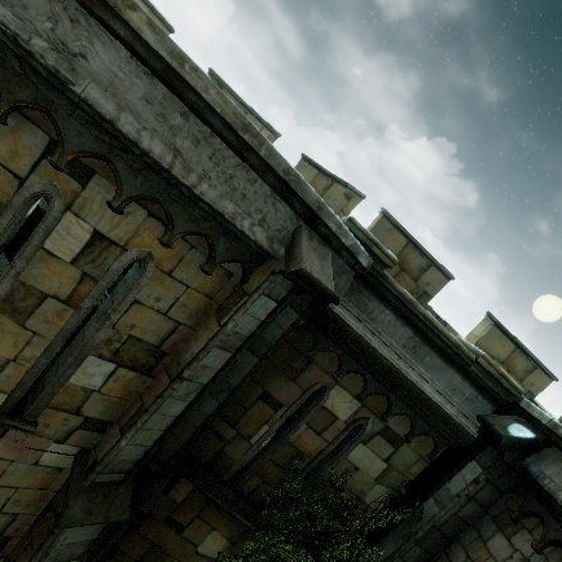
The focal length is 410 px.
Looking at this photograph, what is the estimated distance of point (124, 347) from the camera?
16.0 ft

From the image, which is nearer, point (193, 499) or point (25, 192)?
point (25, 192)

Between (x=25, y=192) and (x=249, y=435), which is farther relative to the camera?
(x=249, y=435)

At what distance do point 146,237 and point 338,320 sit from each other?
314cm

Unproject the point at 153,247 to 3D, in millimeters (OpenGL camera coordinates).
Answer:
(-1341, 326, -4452)

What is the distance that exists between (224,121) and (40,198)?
200 cm

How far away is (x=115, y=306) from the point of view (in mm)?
4574

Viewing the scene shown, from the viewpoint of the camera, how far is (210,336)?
5.08 meters

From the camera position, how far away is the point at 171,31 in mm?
11696

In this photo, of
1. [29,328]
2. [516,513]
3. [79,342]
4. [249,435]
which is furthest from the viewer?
[249,435]

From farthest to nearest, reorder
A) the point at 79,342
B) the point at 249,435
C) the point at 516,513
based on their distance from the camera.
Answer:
the point at 249,435 → the point at 516,513 → the point at 79,342

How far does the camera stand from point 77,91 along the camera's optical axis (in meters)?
3.57

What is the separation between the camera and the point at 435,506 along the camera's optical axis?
6221 mm

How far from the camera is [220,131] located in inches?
154

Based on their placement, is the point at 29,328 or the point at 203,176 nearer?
the point at 203,176

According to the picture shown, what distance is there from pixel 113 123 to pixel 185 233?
1.19 metres

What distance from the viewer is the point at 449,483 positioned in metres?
6.35

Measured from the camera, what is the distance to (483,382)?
6558 mm

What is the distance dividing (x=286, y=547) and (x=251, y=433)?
7.23 ft

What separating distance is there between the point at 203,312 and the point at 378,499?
191 inches

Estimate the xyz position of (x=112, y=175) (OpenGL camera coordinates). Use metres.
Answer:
(-1.59, 0.97, -4.08)

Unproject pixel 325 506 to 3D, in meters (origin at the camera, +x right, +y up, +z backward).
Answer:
(0.78, -3.92, -6.78)

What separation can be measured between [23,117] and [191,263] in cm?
196
